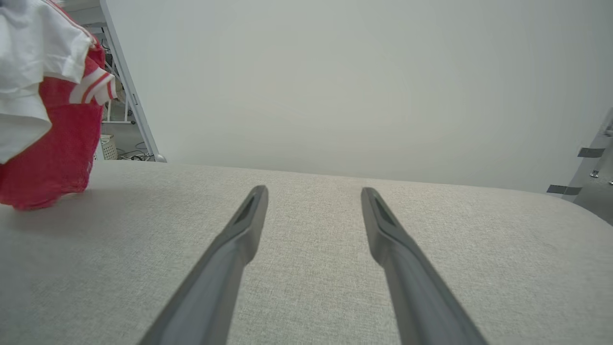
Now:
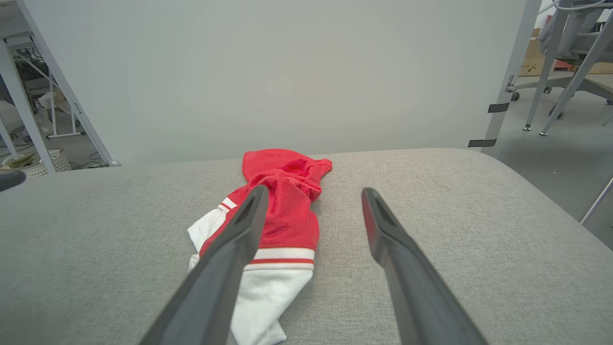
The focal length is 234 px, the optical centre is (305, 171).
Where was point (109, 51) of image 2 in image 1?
[174, 47]
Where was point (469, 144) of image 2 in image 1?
[548, 190]
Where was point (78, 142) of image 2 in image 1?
[128, 130]
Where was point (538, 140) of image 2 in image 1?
[609, 190]
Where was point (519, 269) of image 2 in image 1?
out of view
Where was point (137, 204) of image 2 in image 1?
[184, 210]
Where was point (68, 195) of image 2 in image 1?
[115, 188]
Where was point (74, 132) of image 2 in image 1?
[125, 120]
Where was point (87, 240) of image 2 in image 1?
[128, 245]
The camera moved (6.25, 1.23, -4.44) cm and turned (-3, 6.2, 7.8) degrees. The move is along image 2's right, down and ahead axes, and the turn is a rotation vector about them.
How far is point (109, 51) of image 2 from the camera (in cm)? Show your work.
In image 1: (174, 47)
Lens distortion: too large to triangulate
Depth: about 59.7 cm
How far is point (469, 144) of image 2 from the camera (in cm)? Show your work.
In image 1: (548, 190)
Lens distortion: too large to triangulate
Depth: about 60.7 cm
